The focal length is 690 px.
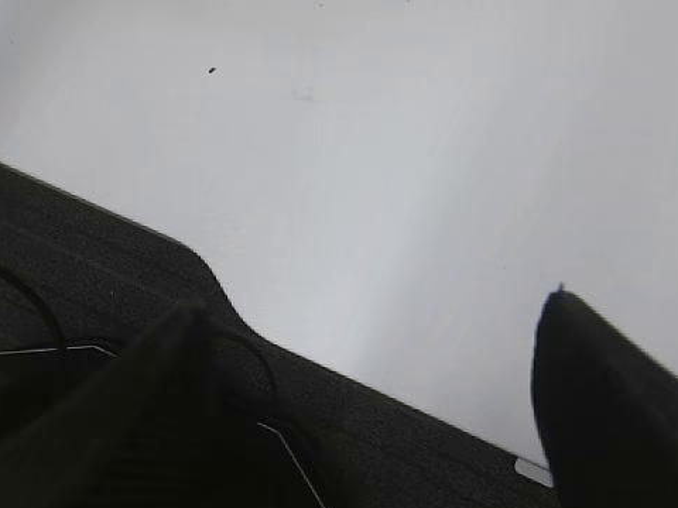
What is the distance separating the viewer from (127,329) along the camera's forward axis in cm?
118.1

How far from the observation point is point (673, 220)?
0.311 metres

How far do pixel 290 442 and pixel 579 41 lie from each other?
87.8cm

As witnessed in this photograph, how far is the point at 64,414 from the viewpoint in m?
0.088

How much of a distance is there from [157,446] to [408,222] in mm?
234

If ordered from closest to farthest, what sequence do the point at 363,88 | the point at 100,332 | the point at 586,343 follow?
the point at 586,343 → the point at 363,88 → the point at 100,332

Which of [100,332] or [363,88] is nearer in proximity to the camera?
[363,88]

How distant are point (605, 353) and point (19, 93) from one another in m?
0.332

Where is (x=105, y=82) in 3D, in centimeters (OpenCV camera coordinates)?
(-11.5, -8.5, 34.7)

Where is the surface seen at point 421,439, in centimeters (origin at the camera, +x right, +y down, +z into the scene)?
(12.7, 28.3, 107.7)

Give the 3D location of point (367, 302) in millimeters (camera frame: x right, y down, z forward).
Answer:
(13, 22, 312)

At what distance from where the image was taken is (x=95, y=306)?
1.194 meters

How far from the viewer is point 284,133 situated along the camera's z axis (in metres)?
0.334

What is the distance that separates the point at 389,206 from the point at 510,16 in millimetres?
119

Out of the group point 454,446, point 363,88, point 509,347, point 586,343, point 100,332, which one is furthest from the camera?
point 100,332

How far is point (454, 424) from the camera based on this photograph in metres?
0.297

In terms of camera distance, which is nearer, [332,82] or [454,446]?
[332,82]

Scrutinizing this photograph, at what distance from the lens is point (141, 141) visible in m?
0.338

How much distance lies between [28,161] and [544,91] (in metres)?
0.250

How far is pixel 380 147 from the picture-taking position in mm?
329

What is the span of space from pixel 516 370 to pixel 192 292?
93.9 centimetres

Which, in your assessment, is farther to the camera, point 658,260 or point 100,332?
point 100,332

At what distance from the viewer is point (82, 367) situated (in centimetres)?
116.2
